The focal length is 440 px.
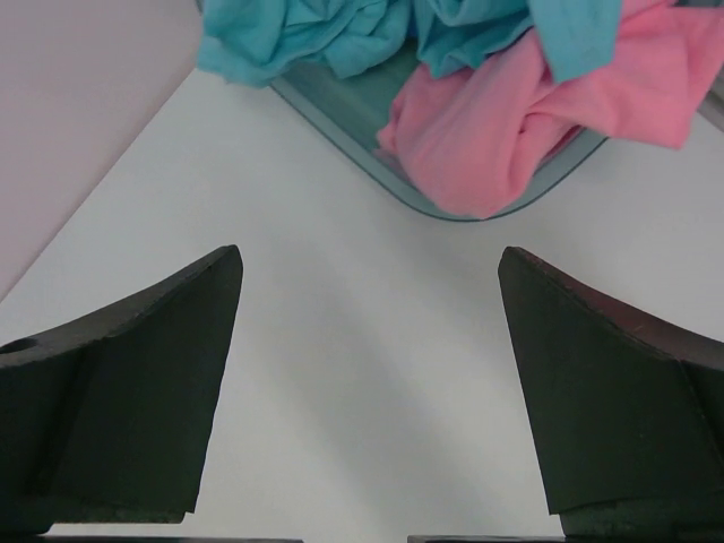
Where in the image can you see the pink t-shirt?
(532,113)

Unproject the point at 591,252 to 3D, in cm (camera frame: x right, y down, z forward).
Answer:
(17.4, -1.7, 34.1)

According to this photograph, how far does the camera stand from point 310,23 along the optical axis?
320 millimetres

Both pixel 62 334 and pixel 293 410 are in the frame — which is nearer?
pixel 62 334

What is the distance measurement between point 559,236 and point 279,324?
10.02 inches

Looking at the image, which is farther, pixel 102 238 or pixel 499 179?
pixel 102 238

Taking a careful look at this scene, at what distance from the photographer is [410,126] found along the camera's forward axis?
322 millimetres

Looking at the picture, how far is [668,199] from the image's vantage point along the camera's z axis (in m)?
0.33

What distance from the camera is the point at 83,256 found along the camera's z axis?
492 millimetres

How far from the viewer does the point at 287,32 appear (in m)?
0.33

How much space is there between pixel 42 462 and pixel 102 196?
481 mm

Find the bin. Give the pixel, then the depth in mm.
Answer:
(351, 108), 355 mm

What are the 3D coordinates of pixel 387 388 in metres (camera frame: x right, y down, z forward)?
(0.017, 0.096, 0.372)

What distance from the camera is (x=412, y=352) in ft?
1.22

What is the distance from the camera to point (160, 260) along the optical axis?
1.537ft

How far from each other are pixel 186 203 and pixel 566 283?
44.4 centimetres

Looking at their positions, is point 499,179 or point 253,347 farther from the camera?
point 253,347

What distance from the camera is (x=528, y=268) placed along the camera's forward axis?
0.12 meters

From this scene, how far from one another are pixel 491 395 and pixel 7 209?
460 mm

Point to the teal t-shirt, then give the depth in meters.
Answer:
(306, 28), 0.325 meters
